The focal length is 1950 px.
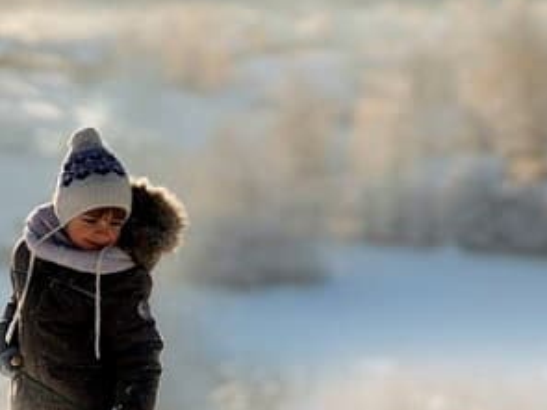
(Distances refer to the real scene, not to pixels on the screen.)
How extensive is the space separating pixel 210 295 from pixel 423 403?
8.68 metres

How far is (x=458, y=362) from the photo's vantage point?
36.7 m

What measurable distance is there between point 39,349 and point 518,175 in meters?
43.9

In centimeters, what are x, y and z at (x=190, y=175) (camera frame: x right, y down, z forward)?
(-191, -68, 4495)

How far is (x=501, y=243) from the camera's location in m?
45.5

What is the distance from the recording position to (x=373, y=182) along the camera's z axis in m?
48.5

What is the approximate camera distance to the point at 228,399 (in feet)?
109

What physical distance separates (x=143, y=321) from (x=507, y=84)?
4906 centimetres

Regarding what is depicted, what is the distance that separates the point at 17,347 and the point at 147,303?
41 cm

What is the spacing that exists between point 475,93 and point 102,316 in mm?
48771

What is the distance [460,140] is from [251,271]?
39.0 ft

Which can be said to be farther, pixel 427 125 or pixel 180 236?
pixel 427 125

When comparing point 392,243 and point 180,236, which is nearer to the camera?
point 180,236

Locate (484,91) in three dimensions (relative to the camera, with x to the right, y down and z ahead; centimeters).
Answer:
(585, -313, 5395)

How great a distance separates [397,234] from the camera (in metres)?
46.4

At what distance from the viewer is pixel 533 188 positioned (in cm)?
4779

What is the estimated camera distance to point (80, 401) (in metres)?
5.68

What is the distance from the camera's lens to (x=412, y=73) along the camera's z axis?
55.0m

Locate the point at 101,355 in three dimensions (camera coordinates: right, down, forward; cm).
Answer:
(-50, 44, 572)

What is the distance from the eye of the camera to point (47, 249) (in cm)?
572
